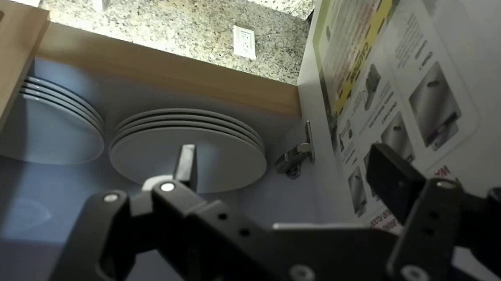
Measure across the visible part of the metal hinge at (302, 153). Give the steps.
Actual span: about 3.6 cm
Edge pixels: (294, 147), (314, 162)
Span in pixels = sqrt((314 - 294)^2 + (162 - 147)^2) = 25 px
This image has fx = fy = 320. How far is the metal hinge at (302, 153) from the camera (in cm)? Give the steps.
Distance from the camera = focal length * actual span / span in pixels = 320 * 3.6 / 25 = 46.1 cm
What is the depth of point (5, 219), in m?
0.548
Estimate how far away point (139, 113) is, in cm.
47.2
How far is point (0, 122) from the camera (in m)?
0.336
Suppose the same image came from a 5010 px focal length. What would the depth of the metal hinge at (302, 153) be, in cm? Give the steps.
Distance from the camera = focal length * actual span / span in pixels = 5010 * 3.6 / 25 = 721.4 cm
